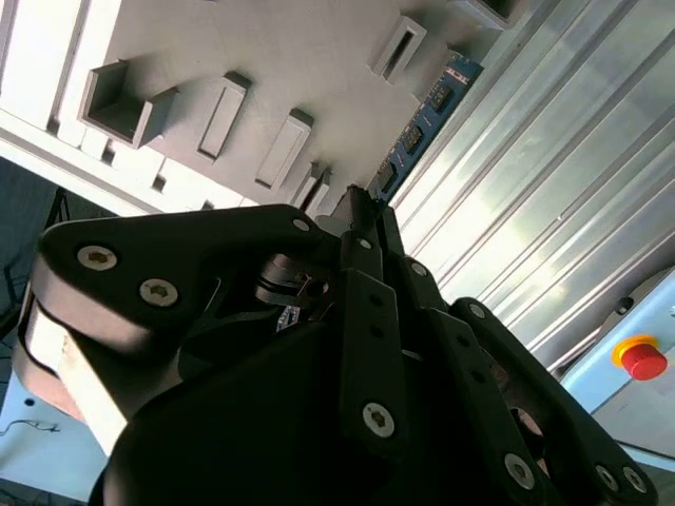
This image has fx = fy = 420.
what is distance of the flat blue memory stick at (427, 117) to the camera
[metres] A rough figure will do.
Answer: The flat blue memory stick at (427, 117) sits about 0.15 metres away.
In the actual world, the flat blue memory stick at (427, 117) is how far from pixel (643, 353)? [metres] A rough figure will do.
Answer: Approximately 0.30 metres.
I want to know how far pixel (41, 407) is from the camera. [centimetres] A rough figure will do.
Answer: 150 centimetres from the camera.
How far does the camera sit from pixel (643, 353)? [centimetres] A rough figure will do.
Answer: Approximately 32 centimetres.
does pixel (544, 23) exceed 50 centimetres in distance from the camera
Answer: nope
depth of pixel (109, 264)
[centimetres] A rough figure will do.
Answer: 8 centimetres from the camera.
